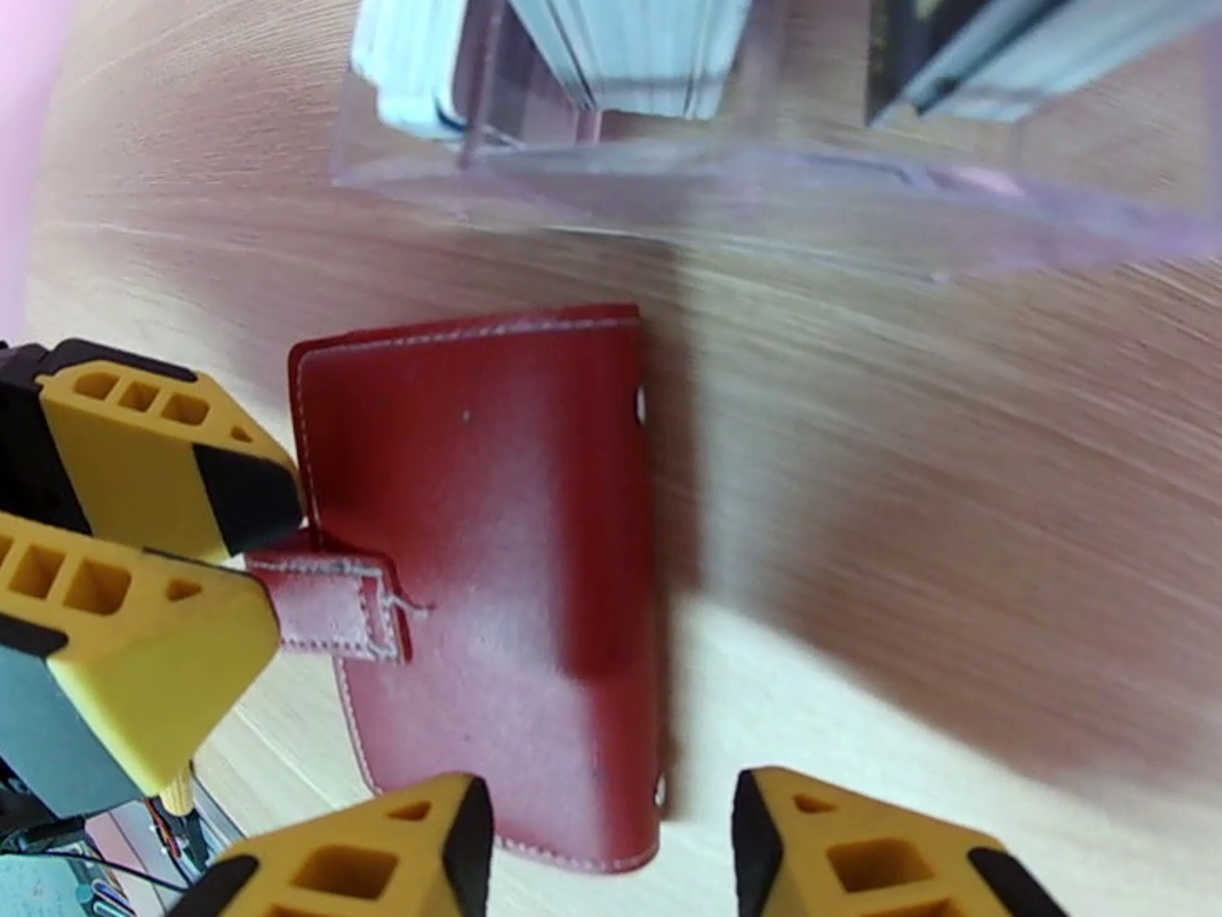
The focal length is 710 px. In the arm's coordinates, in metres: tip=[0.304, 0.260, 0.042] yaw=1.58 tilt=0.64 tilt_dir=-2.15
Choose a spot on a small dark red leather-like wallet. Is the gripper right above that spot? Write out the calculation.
Small dark red leather-like wallet: at (470, 566)
Going straight down, the gripper lands at: (722, 701)
Error right in the picture: about -0.038 m
Error up in the picture: about 0.025 m
Picture right, in the arm's axes = (cos(yaw), sin(yaw)) = (cos(1.58), sin(1.58)) = (-0.009, 1.000)
Picture up, in the arm's axes = (-sin(yaw), cos(yaw)) = (-1.000, -0.009)
Move = error right * picture right + error up * picture up = -0.038 * (-0.009, 1.000) + 0.025 * (-1.000, -0.009) = (-0.025, -0.038) m
New position = tip + move = (0.304, 0.260) + (-0.025, -0.038) = (0.279, 0.222) m
Distance to move = sqrt((-0.025)^2 + (-0.038)^2) = 0.045 m
Lined up (within 0.02 m)? 0.045 >= 0.02, so no
